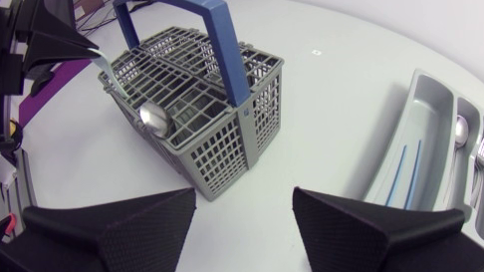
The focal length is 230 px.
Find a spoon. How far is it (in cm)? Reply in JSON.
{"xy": [154, 119], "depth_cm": 16.9}
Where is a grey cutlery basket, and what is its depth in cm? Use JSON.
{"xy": [207, 116], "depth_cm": 19.2}
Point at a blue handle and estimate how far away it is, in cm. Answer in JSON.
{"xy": [224, 36], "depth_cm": 14.9}
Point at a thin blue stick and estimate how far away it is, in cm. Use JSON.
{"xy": [397, 175], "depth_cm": 25.0}
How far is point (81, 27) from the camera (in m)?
0.927
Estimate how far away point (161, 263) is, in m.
0.076
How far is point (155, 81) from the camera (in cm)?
23.6
